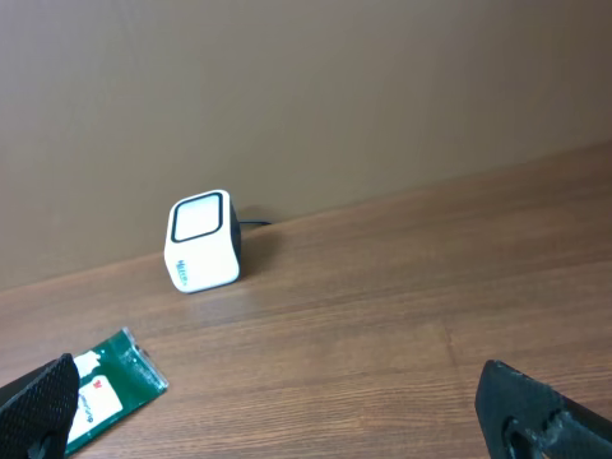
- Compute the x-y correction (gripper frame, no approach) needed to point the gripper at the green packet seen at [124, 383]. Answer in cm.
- 15.0 cm to the left, 23.1 cm down.
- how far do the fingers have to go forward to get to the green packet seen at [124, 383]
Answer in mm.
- About 227 mm.
